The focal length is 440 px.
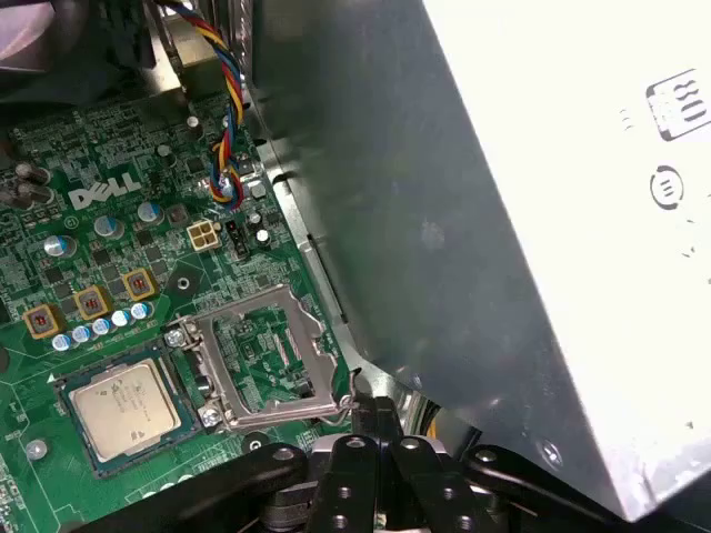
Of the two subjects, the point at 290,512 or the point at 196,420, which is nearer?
the point at 290,512

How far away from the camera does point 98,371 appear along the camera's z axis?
0.561 feet

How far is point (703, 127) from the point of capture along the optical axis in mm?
65

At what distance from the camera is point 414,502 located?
86 millimetres

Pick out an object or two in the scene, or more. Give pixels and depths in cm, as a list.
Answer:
- cpu (118, 408): 16.9 cm
- grey power-supply box (500, 222): 6.1 cm
- green motherboard (112, 192): 17.7 cm

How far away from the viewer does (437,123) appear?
2.57 inches

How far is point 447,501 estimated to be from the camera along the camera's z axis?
82mm

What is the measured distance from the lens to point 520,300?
0.210 feet

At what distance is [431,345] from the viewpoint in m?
0.109

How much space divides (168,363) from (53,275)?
0.056 metres

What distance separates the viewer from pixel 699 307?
0.064 m

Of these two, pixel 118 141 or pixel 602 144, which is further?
pixel 118 141

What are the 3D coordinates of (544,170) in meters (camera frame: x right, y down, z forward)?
(0.026, -0.014, 0.059)

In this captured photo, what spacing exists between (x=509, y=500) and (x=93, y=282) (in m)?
0.165

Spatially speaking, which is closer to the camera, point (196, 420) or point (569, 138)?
point (569, 138)

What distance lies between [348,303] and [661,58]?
14.1 cm

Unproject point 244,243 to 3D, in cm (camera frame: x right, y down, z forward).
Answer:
(-4.6, -1.3, 18.7)

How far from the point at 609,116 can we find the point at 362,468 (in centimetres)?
8.2
